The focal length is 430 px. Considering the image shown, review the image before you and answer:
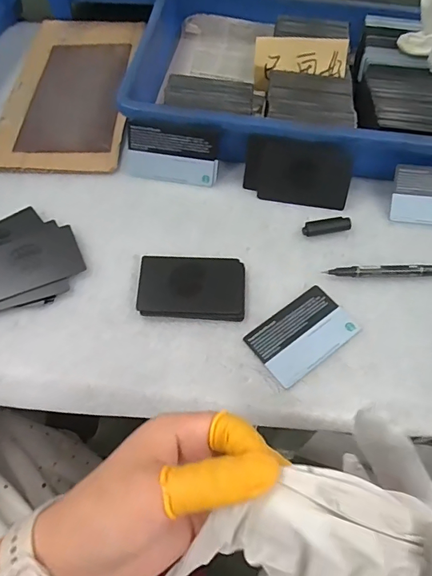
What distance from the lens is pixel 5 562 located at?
0.199 metres

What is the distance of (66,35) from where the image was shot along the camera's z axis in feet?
1.760

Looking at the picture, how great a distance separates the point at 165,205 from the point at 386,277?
213 millimetres

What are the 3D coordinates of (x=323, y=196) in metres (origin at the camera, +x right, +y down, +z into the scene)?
(0.104, -0.088, 0.411)

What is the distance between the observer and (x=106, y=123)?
1.488 feet

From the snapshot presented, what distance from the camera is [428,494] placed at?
0.207 metres

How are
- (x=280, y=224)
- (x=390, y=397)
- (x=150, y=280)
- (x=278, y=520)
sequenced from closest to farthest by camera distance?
(x=278, y=520), (x=390, y=397), (x=150, y=280), (x=280, y=224)

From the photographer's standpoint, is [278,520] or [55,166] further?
[55,166]

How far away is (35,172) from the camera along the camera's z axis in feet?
1.381

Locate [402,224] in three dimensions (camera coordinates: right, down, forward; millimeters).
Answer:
(180, -61, 410)

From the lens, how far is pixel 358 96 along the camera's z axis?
0.422 metres

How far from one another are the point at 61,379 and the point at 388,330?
0.861 ft

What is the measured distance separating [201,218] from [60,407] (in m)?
0.205

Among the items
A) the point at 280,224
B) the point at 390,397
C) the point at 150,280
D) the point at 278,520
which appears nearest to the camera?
the point at 278,520

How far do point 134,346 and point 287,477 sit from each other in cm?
18.4

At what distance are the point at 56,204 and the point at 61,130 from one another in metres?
0.098

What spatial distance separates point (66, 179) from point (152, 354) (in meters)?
0.205

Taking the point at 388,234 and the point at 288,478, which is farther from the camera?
the point at 388,234

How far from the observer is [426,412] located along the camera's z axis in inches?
12.58

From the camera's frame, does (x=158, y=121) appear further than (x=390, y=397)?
Yes

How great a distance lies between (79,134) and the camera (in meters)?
0.444

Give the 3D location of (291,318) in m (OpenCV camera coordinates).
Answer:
(0.062, 0.025, 0.353)

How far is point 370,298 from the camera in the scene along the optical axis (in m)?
0.365
